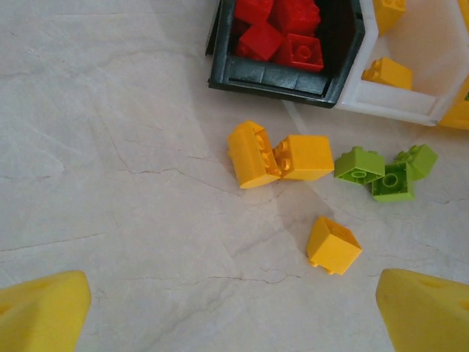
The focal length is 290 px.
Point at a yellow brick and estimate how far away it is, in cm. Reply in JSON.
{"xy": [303, 157], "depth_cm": 23.7}
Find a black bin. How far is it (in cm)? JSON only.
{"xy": [341, 29], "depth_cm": 25.1}
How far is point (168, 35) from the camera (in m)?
0.28
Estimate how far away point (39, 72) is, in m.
0.23
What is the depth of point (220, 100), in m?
0.27
